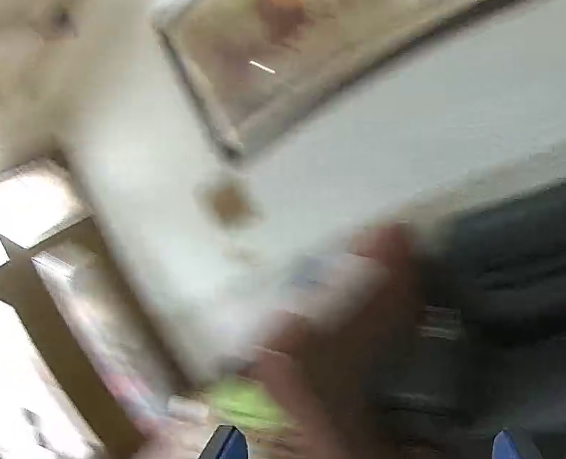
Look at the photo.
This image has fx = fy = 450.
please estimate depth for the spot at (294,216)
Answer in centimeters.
It's about 230.6 centimeters away.
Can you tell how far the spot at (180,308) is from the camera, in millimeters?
Depth: 3150 millimeters.
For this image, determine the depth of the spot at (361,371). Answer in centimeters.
Maybe 137.9 centimeters.
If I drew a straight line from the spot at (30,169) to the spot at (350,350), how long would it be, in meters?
Just about 2.818 meters.
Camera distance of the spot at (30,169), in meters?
I'd estimate 2.977 meters.
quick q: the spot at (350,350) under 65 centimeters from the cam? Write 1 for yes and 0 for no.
0
